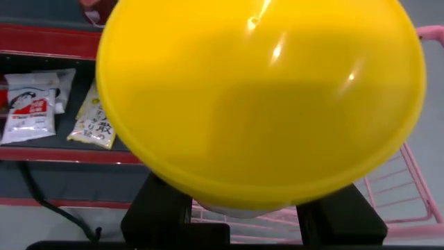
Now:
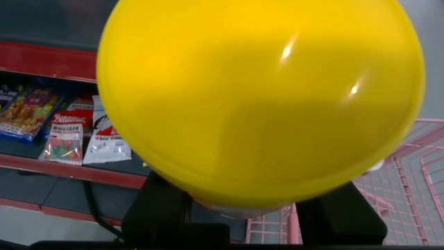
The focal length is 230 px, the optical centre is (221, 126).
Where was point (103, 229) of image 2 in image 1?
[51, 212]
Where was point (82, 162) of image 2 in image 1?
[2, 142]
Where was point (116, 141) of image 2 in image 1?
[37, 118]
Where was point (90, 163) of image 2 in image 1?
[10, 142]
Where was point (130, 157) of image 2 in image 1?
[53, 133]
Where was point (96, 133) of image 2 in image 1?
[13, 113]
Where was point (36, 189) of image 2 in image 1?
out of view
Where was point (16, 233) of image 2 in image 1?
out of view
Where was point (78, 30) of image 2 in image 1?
out of view
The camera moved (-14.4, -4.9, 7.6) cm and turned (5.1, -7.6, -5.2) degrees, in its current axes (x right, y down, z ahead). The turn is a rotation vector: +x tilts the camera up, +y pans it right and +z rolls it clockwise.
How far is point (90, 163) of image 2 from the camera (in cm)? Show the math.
Match in image 1: (10, 142)
Lens distortion: small
With the camera's turn undone = (10, 142) rotated by (-5.1, 7.6, 5.2) degrees = (58, 144)
Shift in x = 58 - 90 = -32 px
Pixels from centre = 58 - 221 = -163 px
Depth = (focal length · move right - pixels from centre · move ahead) / shift = (230 · (-14.4) - (-163) · 7.6) / (-32) = (-3312 - (-1238.8)) / (-32) = -2073.2 / (-32) = 64.8 cm
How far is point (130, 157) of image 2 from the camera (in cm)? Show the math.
Match in image 1: (53, 133)
Lens distortion: small
With the camera's turn undone = (53, 133) rotated by (-5.1, 7.6, 5.2) degrees = (95, 139)
Shift in x = 95 - 130 = -35 px
Pixels from centre = 95 - 221 = -126 px
Depth = (focal length · move right - pixels from centre · move ahead) / shift = (230 · (-14.4) - (-126) · 7.6) / (-35) = (-3312 - (-957.6)) / (-35) = -2354.4 / (-35) = 67.3 cm
